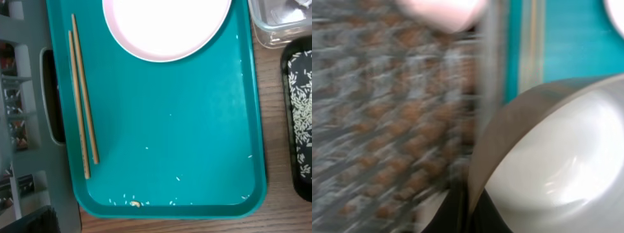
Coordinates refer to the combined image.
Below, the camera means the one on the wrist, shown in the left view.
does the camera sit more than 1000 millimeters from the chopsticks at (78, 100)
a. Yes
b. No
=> b. No
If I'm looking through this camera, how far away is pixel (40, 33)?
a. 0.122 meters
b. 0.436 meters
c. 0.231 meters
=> b. 0.436 meters
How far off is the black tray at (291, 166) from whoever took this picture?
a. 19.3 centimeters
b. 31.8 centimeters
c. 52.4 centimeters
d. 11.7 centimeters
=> b. 31.8 centimeters
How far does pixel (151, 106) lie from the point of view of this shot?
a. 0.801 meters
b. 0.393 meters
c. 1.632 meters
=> b. 0.393 meters
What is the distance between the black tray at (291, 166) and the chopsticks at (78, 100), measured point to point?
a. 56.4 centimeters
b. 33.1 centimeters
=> b. 33.1 centimeters
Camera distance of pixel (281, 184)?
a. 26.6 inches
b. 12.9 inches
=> b. 12.9 inches
